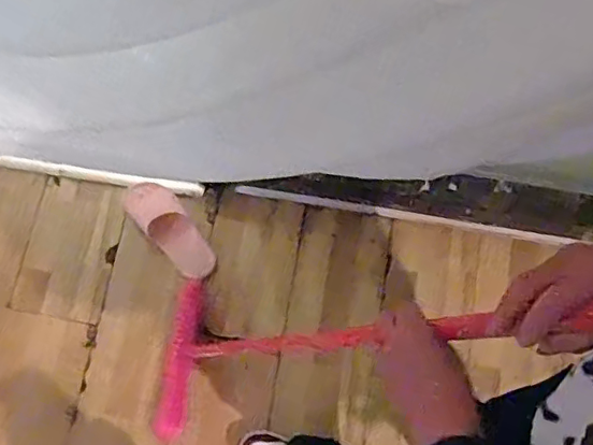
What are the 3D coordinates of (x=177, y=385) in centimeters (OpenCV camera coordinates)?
(-25.8, 35.4, 134.4)

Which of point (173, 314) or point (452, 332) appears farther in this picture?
point (173, 314)

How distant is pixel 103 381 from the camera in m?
1.343

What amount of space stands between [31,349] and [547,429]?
3.944 ft

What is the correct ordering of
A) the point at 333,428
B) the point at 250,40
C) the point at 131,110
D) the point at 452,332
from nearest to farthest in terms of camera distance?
the point at 250,40 → the point at 452,332 → the point at 131,110 → the point at 333,428

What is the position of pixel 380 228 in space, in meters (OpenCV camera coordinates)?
(0.192, 0.013, 1.412)

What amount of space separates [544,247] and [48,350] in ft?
3.662

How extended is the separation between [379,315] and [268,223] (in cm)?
32.7

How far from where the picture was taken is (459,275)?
1392mm

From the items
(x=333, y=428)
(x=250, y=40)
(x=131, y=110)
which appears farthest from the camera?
(x=333, y=428)

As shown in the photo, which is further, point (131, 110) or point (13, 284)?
point (13, 284)

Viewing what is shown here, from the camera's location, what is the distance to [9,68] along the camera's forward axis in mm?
622

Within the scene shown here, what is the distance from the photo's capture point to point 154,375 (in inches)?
53.10

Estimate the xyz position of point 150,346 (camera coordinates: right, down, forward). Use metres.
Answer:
(-0.322, 0.274, 1.367)

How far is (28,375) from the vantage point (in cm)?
134.8

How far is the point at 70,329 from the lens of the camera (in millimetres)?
1370

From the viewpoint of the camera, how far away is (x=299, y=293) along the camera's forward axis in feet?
4.553

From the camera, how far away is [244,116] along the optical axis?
1.869 feet

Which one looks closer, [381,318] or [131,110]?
[131,110]

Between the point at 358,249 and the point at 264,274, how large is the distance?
219mm

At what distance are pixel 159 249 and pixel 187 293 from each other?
118 millimetres

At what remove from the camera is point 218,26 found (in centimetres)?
47.9

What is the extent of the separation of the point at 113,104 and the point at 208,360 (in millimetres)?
838
